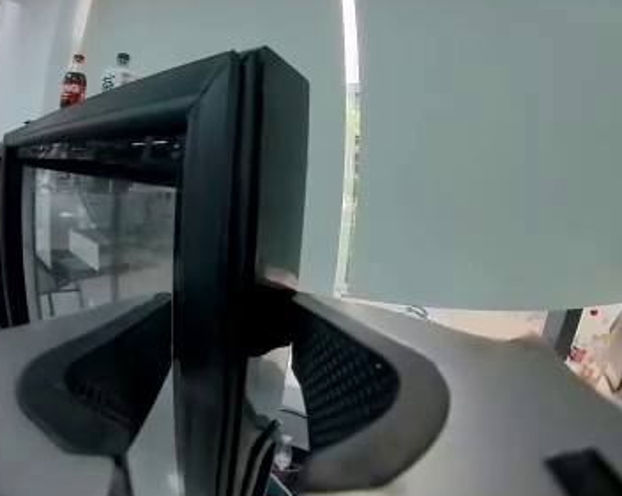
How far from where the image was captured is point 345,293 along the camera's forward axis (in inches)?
39.18

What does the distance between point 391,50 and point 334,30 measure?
0.704ft

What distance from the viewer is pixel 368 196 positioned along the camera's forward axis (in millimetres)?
897

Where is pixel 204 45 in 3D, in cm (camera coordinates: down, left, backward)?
(-87.0, 42.9, -86.7)

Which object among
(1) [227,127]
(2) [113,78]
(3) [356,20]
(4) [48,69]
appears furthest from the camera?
(4) [48,69]

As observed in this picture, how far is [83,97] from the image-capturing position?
0.43 meters

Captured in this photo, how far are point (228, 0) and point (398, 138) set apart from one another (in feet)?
3.03

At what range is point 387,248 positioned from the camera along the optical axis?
0.92 meters

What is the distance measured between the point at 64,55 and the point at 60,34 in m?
0.16

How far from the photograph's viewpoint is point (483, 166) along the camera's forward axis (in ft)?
2.60

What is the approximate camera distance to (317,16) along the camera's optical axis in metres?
0.75

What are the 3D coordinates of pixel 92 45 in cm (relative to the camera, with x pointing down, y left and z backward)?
(-126.2, 137.3, -100.1)

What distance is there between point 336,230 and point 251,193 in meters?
0.88

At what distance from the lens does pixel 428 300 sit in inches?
36.78

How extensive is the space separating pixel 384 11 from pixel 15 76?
278.7cm

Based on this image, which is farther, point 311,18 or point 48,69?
point 48,69

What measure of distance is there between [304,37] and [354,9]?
0.21 metres

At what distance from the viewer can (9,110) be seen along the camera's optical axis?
3.628 feet

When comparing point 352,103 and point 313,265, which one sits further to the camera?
point 313,265

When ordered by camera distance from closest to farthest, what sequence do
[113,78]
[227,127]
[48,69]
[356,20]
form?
[227,127] < [113,78] < [356,20] < [48,69]

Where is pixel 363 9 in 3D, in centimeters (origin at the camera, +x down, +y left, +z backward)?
(-79.6, -23.9, -71.7)

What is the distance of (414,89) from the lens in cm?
77.1

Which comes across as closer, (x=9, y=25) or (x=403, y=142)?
(x=403, y=142)
